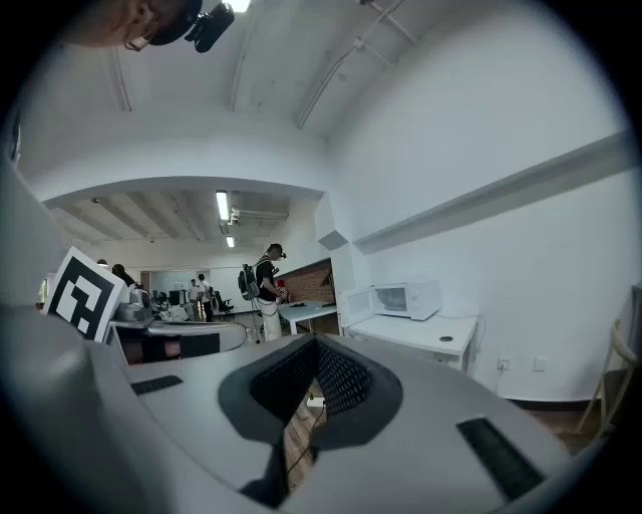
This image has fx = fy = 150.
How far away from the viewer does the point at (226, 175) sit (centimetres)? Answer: 118.9 cm
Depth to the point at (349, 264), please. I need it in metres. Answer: 1.609 m
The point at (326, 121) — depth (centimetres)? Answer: 159.6 cm
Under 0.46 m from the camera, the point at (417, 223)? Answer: no
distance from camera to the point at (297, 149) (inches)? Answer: 63.9 in
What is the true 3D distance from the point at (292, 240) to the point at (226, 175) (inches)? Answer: 84.1 in
